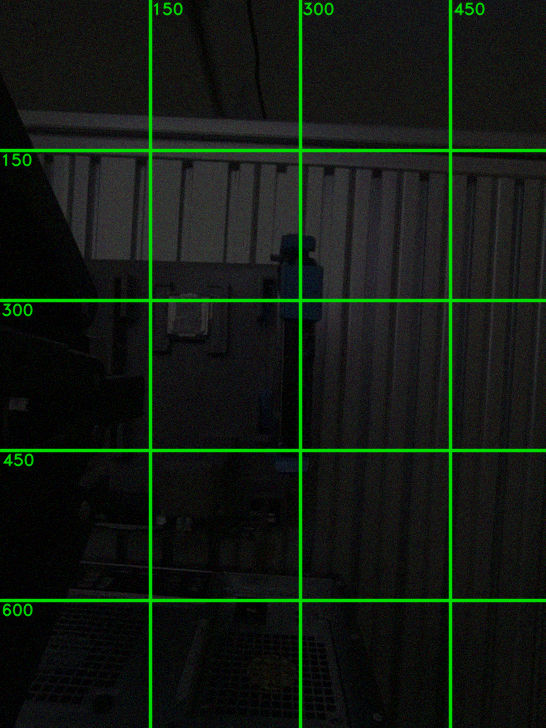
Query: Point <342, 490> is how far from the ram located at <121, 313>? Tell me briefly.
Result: The direct distance between the ram located at <121, 313> and point <342, 490> works out to 9.1 inches.
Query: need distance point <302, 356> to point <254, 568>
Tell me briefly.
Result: The distance separating point <302, 356> and point <254, 568> is roughly 9.3 inches.
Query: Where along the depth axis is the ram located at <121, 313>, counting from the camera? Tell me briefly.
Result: The z-distance from the camera to the ram located at <121, 313> is 13.8 inches.
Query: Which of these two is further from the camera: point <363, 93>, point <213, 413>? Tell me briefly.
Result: Of point <363, 93> and point <213, 413>, the one sitting further away is point <363, 93>.
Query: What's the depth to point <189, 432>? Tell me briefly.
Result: In this image, the depth of point <189, 432> is roughly 14.6 inches.
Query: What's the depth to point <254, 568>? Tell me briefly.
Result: From the lens, point <254, 568> is about 14.8 inches away.
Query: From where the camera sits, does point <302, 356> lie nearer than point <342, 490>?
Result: Yep
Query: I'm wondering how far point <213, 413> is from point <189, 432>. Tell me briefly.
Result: Point <189, 432> and point <213, 413> sit about 1.0 inches from each other.
